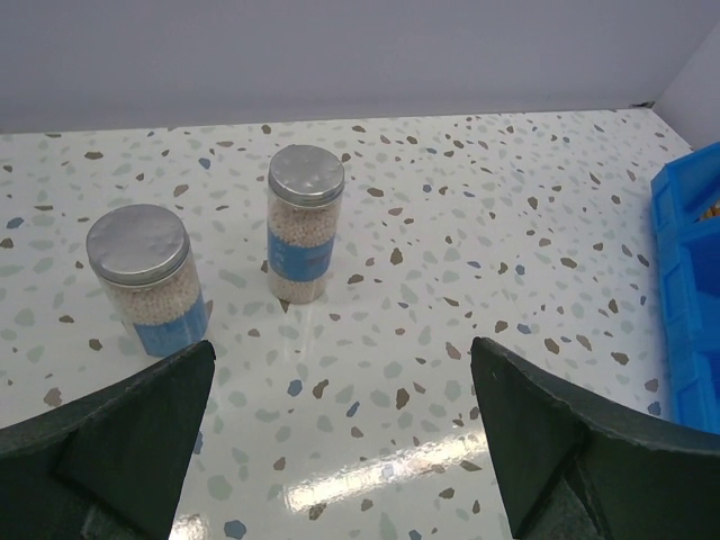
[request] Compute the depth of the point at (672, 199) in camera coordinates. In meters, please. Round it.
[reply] Looks like 0.56 m.
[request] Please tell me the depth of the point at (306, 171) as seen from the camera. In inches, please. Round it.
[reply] Its depth is about 13 in.
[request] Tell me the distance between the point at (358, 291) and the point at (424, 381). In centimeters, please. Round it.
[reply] Estimated: 11 cm.
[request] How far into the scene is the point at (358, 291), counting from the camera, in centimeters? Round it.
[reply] The point at (358, 291) sits about 45 cm away.
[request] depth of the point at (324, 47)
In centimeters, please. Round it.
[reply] Roughly 57 cm.
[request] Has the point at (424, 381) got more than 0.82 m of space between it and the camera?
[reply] no
